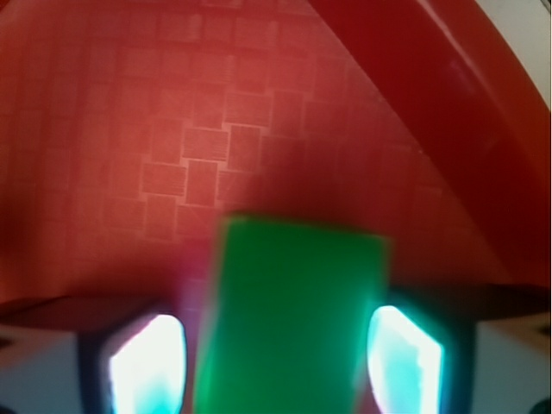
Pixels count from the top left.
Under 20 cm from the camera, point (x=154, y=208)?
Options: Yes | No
Yes
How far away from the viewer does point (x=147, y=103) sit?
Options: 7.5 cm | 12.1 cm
7.5 cm
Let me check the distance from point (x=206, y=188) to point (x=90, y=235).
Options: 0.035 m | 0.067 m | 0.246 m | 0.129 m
0.035 m
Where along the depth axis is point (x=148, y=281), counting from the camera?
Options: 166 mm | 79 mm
79 mm
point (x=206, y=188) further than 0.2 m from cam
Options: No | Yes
No
